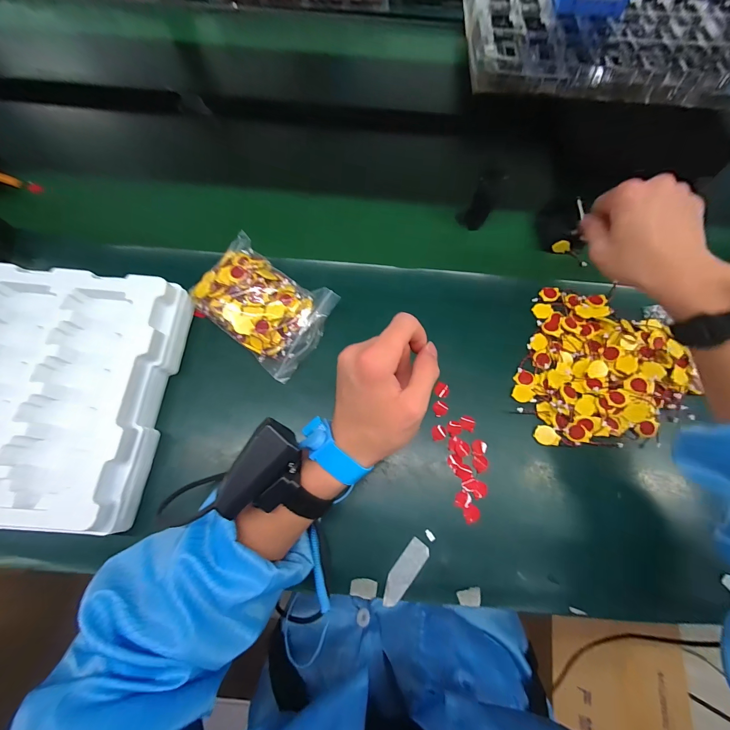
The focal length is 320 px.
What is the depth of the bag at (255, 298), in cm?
36.3
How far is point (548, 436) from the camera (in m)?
0.338
